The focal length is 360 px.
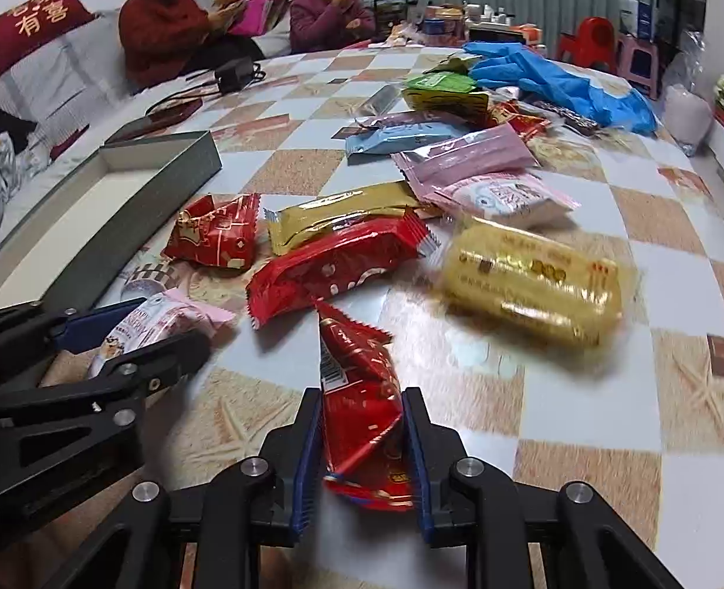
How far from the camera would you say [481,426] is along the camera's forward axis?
0.120 m

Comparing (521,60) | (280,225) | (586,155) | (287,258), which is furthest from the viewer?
(521,60)

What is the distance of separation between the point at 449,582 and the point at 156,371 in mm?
127

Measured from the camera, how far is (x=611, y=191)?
200mm

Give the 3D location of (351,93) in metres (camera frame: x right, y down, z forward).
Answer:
(-0.011, -0.222, 0.356)

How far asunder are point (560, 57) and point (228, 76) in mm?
2809

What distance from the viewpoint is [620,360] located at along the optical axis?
4.94 inches

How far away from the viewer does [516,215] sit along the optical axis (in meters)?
0.168

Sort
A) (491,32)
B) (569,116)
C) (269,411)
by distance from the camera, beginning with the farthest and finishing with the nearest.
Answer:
(491,32)
(569,116)
(269,411)

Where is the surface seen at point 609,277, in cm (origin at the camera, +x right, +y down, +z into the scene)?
(9.8, -0.7, 11.9)

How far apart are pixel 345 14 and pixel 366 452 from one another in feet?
6.415

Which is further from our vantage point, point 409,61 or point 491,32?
point 491,32

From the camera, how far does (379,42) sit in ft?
3.372

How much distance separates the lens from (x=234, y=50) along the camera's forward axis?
45.13 inches

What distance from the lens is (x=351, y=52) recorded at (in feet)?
1.587

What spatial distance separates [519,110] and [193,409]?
32.8 centimetres

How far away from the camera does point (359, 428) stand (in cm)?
10.6

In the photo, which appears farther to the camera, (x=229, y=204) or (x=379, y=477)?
(x=229, y=204)

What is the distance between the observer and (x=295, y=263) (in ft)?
0.504

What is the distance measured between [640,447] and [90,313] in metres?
0.247

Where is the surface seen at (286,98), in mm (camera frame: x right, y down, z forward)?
(-88, -230, 373)

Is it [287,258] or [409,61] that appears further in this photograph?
[409,61]

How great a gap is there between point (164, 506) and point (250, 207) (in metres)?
0.160
